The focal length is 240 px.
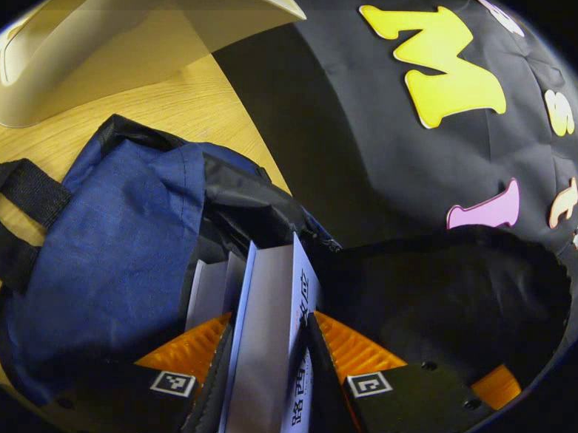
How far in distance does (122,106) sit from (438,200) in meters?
0.593

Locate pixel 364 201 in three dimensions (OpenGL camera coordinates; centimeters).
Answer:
(16.6, 3.8, -49.5)

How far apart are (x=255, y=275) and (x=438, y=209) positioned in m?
0.495

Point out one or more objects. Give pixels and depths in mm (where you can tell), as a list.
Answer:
- open blue schoolbag (115, 261)
- pale book (260, 343): 105 mm

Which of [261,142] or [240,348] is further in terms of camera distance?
[261,142]

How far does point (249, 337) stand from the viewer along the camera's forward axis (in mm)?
109

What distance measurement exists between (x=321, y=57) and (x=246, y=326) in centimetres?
44.7

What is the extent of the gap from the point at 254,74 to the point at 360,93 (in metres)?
0.199

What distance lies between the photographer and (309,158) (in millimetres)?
459

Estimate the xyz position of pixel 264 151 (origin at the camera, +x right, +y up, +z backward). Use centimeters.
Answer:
(-4.8, 15.0, -45.4)

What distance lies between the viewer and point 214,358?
8.2 centimetres

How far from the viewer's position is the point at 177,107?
0.842ft

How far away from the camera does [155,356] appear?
73mm

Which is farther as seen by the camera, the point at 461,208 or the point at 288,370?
the point at 461,208

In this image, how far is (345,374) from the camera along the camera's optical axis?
72mm

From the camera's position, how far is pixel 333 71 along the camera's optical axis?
336mm

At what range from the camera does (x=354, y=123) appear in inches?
15.55

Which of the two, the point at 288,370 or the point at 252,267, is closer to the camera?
the point at 288,370
